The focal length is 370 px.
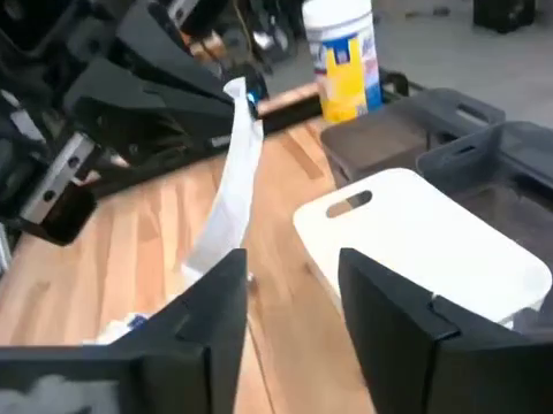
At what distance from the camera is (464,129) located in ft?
1.639

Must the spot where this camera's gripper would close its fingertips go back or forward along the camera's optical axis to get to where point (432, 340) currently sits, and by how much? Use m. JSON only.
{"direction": "back", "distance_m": 0.049}

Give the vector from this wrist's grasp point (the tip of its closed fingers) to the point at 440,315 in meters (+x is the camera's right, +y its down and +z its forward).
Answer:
(0.022, 0.001, -0.042)

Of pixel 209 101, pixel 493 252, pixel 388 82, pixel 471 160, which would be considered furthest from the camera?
pixel 388 82

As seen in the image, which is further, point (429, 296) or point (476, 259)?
point (476, 259)

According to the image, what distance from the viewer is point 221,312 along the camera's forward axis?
69 millimetres

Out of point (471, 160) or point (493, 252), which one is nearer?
point (493, 252)

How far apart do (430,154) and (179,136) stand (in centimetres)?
31.3

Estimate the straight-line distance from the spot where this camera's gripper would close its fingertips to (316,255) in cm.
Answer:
26.7

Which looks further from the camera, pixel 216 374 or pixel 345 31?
pixel 345 31

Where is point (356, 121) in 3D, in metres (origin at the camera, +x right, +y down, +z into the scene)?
(0.110, -0.119, 0.523)

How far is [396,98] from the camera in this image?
686mm

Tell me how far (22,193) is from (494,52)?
3391 millimetres

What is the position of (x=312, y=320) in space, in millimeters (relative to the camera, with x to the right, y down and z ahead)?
(36, 114, 378)

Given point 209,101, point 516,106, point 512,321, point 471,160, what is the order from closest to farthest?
point 209,101, point 512,321, point 471,160, point 516,106

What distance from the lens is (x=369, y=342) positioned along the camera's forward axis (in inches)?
3.34

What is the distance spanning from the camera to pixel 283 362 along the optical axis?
0.349m

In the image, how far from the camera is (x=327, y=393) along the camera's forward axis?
315 mm

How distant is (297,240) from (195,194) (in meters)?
0.234

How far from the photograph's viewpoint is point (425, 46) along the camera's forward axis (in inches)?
129.58

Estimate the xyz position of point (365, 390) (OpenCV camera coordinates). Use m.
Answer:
(0.074, 0.152, 0.311)

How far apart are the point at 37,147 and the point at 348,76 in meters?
0.523

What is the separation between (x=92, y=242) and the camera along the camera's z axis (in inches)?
23.65

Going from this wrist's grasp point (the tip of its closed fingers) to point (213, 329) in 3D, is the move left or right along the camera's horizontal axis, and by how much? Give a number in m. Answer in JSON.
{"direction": "left", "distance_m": 0.017}

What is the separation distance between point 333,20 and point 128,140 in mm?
479

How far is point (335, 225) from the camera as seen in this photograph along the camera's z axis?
0.402 meters

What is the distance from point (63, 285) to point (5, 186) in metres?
0.429
